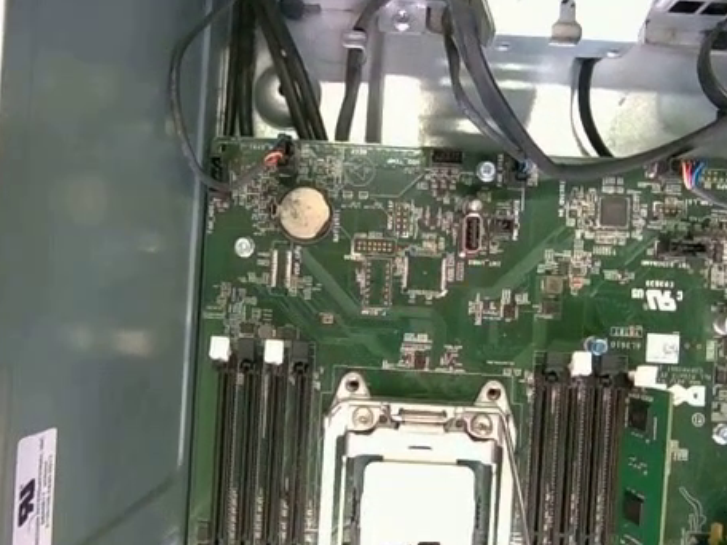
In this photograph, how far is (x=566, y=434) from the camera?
241mm

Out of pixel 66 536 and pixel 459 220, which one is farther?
pixel 459 220

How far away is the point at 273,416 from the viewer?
0.247 m

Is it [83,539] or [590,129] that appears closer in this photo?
[83,539]

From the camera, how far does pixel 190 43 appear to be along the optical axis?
237mm

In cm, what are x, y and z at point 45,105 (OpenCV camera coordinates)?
(-7.0, -3.7, 14.4)

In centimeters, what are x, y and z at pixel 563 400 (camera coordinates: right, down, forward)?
(7.8, 5.0, 24.1)

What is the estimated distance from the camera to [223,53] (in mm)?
276

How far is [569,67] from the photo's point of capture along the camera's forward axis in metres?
0.268

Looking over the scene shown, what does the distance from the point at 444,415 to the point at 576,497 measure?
0.203 feet

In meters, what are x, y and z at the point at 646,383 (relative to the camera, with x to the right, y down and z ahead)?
(0.103, 0.040, 0.226)

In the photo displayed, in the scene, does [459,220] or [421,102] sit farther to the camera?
[421,102]

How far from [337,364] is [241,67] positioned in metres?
0.133

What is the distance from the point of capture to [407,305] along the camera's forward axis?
0.251 meters

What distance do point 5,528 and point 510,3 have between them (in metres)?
0.177

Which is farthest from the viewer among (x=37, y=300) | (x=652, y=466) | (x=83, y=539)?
(x=652, y=466)

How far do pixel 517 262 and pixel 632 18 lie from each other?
0.101 m

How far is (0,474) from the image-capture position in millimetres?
127

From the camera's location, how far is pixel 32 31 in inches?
5.43

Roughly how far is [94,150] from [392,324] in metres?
0.128

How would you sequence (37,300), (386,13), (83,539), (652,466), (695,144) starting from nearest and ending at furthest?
(37,300) < (83,539) < (652,466) < (695,144) < (386,13)

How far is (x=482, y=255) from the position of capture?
252mm

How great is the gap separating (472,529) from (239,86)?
0.674 ft
